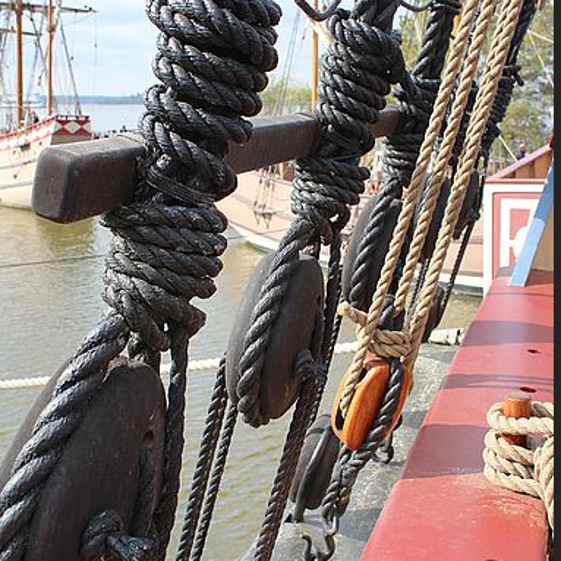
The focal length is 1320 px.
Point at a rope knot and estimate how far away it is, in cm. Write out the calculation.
Location: (520, 457)
Edges: (500, 402), (551, 528)
Size in pixels = √((551 − 500)² + (528 − 402)²) = 136 px
True size ≈ 18.1 cm
Depth = focal length × true size / size in pixels = 1320 × 18.1 / 136 = 175.7 cm
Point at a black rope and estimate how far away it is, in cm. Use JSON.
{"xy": [213, 491], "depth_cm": 182.1}
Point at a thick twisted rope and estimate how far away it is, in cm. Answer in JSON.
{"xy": [198, 487], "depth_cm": 165.3}
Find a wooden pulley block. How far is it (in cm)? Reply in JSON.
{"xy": [85, 494], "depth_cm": 123.7}
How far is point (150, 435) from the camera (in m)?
1.309
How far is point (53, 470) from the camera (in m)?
1.227
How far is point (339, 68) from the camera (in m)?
1.630
